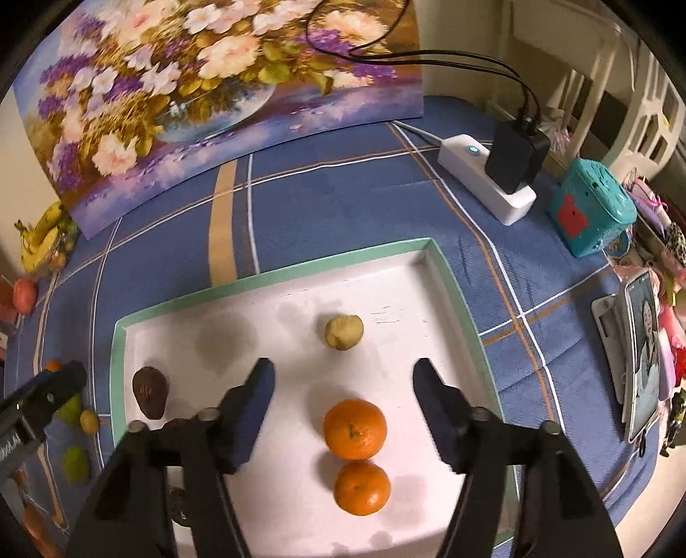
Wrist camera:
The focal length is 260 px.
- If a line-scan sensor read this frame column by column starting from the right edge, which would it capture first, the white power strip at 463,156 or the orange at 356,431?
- The white power strip
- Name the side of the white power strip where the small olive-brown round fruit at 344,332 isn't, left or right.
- Right
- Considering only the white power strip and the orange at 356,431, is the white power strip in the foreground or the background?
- The background
